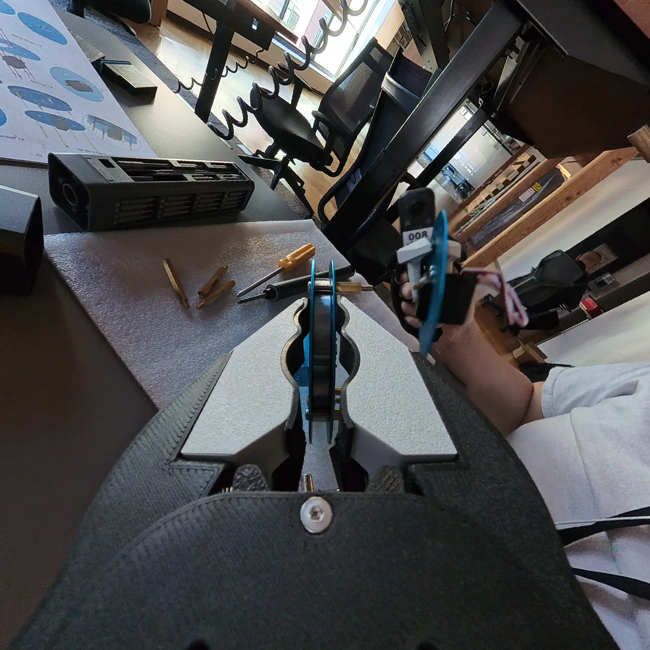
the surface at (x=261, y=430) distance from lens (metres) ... 0.069
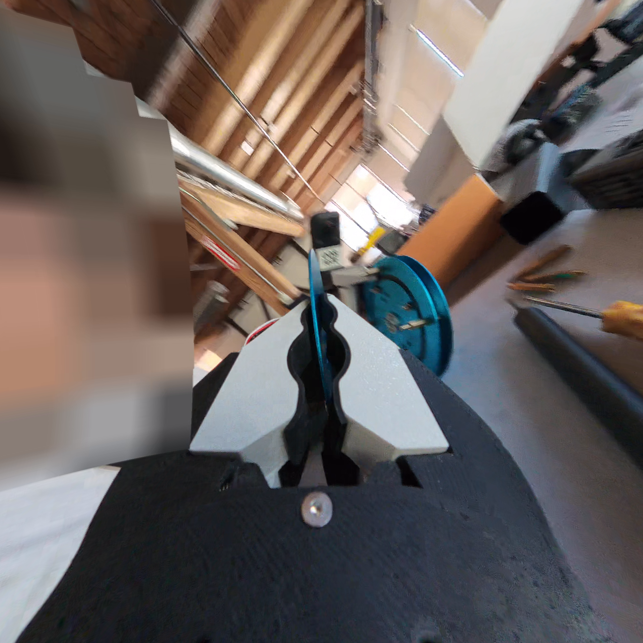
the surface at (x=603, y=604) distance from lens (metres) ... 0.079
